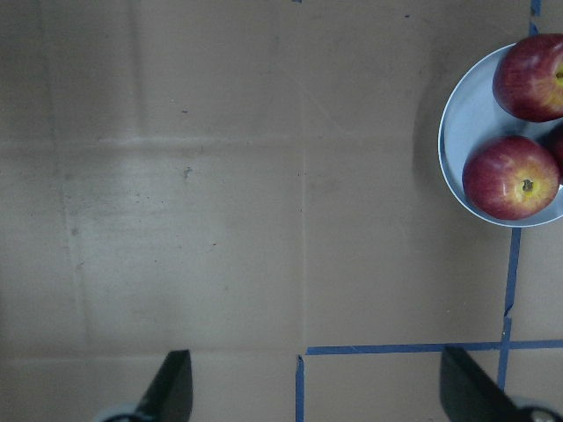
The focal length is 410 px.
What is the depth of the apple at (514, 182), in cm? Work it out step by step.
Real size: about 7.5 cm
Endpoints: (481, 149), (541, 208)
Apparent size = sqrt((541 - 481)^2 + (208 - 149)^2) = 84 px
Distance = focal length * real size / apparent size = 410 * 7.5 / 84 = 36.6 cm
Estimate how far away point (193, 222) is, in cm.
43.9
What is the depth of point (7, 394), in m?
0.473
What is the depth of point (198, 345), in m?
0.467
